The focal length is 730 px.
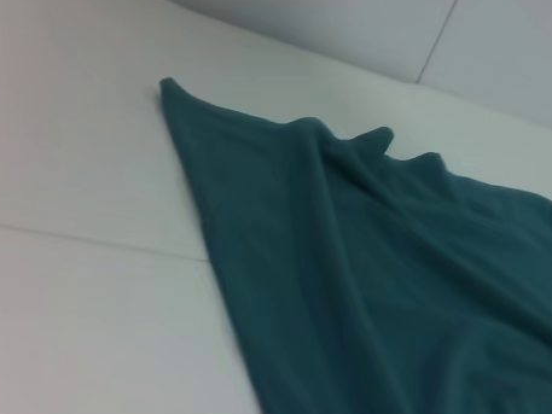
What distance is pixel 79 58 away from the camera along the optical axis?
2.012 ft

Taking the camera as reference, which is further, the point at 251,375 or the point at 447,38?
the point at 447,38

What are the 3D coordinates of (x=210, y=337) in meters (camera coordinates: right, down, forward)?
(-0.031, 0.061, 0.344)

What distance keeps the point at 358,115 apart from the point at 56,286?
0.51 metres

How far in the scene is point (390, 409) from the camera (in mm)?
331

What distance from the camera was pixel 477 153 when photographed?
85.0 centimetres

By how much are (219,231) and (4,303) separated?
15.1 cm

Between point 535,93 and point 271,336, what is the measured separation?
895 millimetres

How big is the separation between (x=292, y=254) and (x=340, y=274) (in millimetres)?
36

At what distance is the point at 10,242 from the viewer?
0.35 m

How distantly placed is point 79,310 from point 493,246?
37.0cm

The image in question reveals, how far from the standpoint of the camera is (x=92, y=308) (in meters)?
0.33

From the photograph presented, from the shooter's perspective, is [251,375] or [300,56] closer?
[251,375]

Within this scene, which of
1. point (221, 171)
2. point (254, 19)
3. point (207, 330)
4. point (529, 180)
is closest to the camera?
point (207, 330)

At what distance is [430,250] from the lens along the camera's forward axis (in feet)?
1.71

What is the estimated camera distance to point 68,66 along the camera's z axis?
58.8 cm

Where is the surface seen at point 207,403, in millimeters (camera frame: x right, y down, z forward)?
(-28, 82, 302)

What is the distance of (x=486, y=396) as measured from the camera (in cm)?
38.3

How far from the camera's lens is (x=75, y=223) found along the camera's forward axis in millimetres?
389

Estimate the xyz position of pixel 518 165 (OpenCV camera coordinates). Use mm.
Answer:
(289, -49, 873)

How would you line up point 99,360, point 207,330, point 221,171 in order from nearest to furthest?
1. point 99,360
2. point 207,330
3. point 221,171

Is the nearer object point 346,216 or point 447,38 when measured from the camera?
point 346,216

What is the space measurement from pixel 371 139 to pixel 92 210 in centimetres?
30.3
